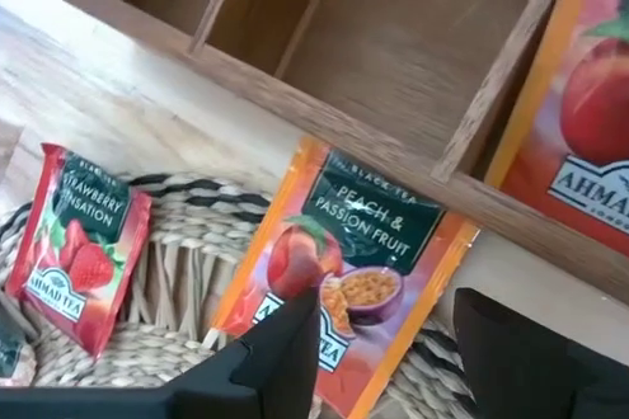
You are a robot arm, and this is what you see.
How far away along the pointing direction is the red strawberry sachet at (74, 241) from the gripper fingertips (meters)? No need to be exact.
~0.07 m
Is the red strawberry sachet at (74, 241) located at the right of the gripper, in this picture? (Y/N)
N
